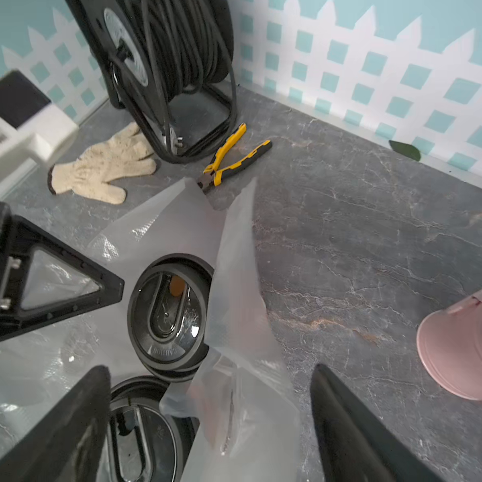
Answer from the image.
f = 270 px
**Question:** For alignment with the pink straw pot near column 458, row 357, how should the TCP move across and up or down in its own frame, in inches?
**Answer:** 9.6 to the right, 5.2 down

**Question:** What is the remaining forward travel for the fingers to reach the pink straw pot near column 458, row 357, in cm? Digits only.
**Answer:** 12.6

